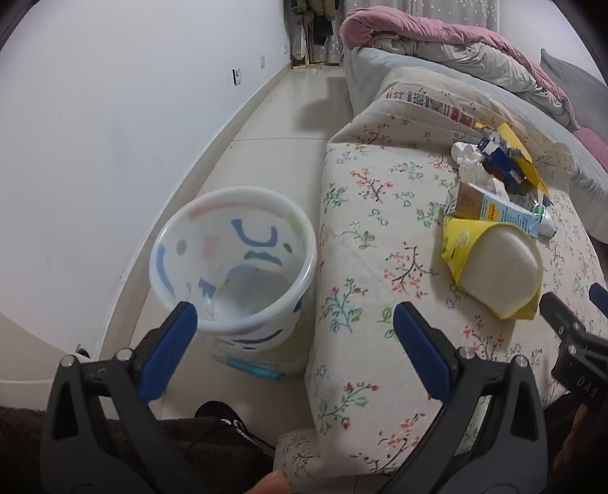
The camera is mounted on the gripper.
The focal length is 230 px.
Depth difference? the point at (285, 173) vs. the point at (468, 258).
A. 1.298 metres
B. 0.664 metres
B.
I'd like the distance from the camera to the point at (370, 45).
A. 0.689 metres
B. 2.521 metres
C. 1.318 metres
A.
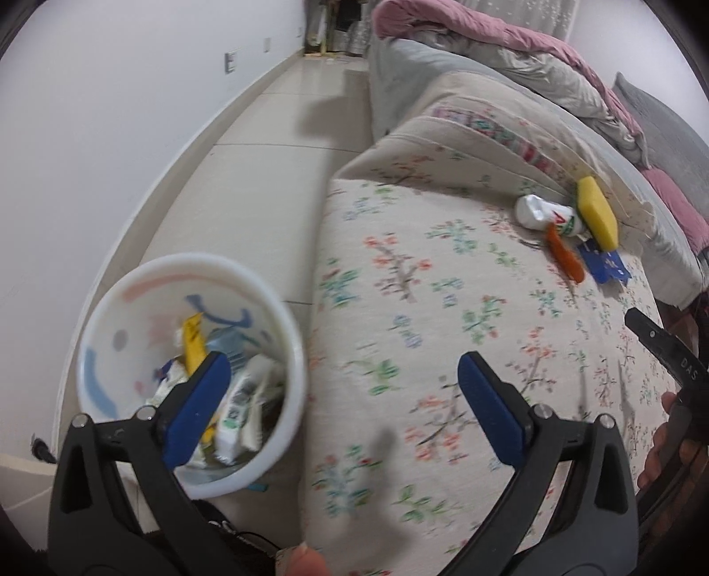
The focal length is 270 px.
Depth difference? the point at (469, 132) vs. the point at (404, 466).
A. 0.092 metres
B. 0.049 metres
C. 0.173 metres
A.
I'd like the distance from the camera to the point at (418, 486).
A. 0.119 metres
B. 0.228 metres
A.
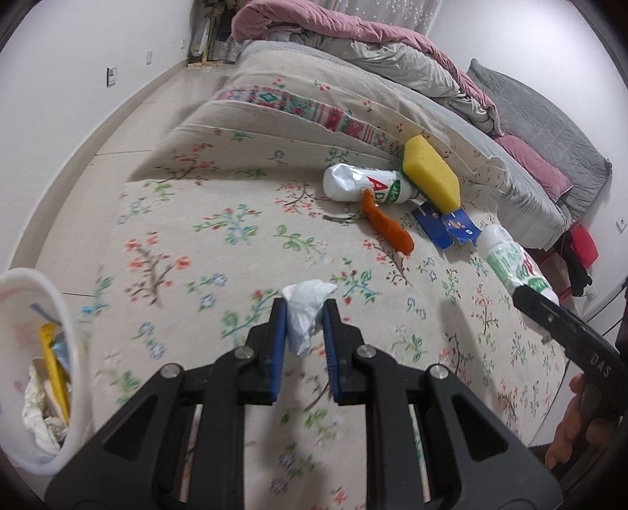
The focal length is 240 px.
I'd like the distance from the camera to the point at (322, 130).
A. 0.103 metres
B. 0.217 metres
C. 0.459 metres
B.
